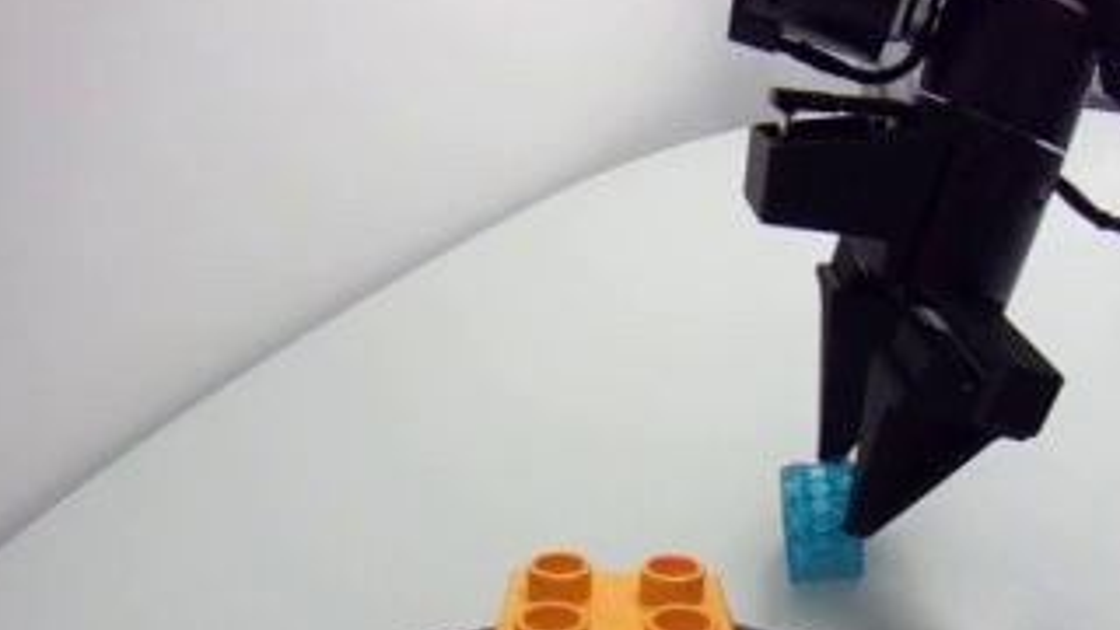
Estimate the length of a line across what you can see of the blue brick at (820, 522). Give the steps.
True size ≈ 4.9 cm
Edge pixels: (816, 465), (826, 584)
Size in the image = sqrt((826 - 816)^2 + (584 - 465)^2) = 119 px
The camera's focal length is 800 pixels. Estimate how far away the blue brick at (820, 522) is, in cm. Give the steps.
Distance = focal length * true size / size in the image = 800 * 4.9 / 119 = 32.9 cm
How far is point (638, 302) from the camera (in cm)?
57.4
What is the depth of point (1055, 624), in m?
0.27
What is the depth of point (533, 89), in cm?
81.9
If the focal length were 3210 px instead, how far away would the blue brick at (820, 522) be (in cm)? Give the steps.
Distance = focal length * true size / size in the image = 3210 * 4.9 / 119 = 132.2 cm
